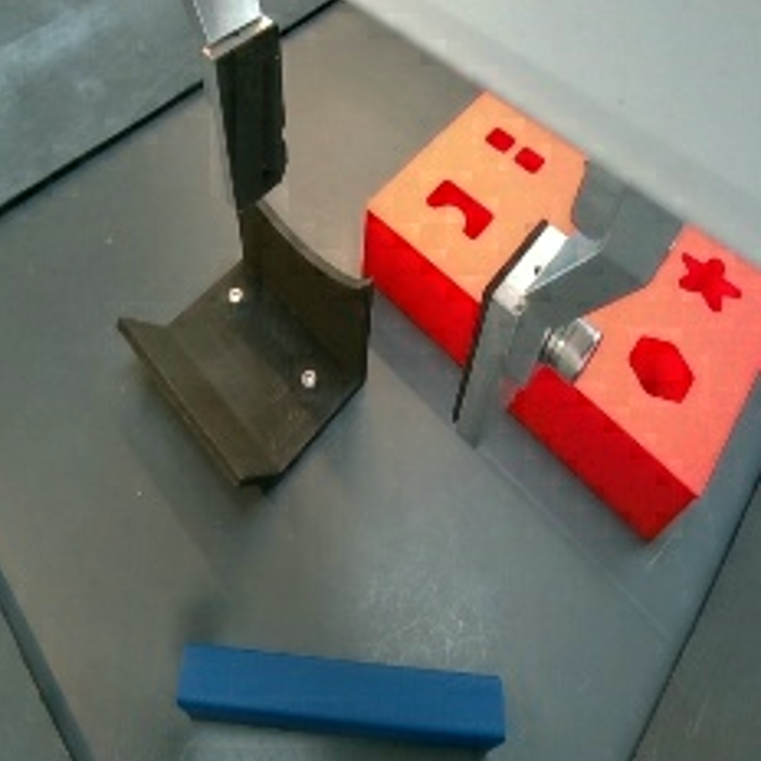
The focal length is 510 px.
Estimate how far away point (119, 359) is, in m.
0.352
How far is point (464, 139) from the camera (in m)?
0.377
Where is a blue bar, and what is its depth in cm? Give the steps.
Position in the image: (218, 683)
Opposite edges: (182, 680), (502, 714)
Apparent span = √((502 - 182)² + (714 - 680)²) = 322 px
True span ≈ 14.6 cm
Distance from the camera = focal length · true span / apparent span = 510 · 14.6 / 322 = 23.1 cm
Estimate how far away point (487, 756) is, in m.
0.251
